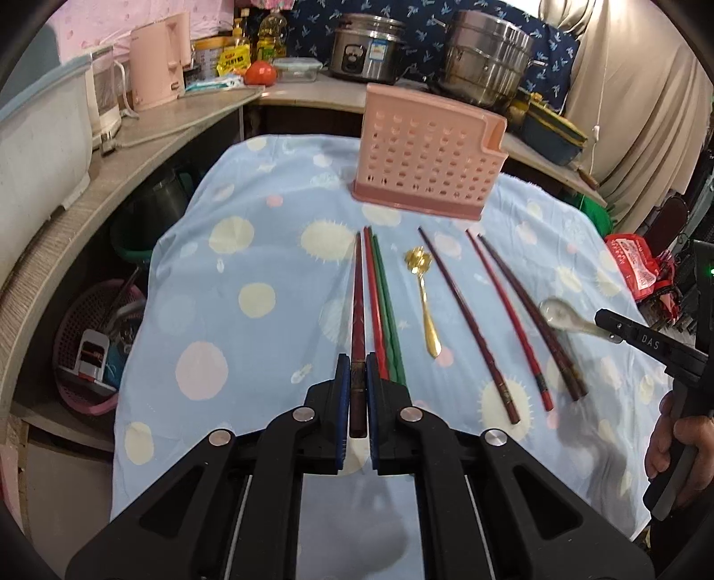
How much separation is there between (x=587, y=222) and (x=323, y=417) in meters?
0.592

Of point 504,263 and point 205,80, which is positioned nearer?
point 504,263

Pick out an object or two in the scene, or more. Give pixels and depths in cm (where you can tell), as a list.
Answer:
- stacked steel steamer pot (483, 62)
- rice cooker (366, 46)
- dotted blue cloth (250, 277): 24.0 cm
- pink kettle (159, 60)
- tomato (260, 72): 54.6 cm
- curved counter (147, 133): 30.8 cm

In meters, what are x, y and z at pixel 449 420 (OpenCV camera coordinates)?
(0.071, 0.101, 0.187)

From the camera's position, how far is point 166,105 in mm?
414

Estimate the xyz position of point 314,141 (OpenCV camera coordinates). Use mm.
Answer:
(-69, -235, 387)

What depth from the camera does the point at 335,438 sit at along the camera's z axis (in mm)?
67

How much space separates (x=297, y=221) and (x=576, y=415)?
37.0 cm

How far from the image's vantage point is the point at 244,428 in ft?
0.531

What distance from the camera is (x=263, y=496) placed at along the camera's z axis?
4.2cm

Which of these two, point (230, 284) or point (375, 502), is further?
point (230, 284)

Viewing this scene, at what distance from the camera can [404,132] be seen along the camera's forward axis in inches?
10.41

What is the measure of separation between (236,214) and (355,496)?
0.976ft

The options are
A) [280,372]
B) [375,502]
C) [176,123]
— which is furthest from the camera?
[176,123]

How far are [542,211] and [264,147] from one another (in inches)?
18.89

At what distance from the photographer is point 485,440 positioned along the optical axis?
0.058m

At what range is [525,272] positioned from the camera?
0.992 ft

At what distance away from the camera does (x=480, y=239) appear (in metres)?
0.326
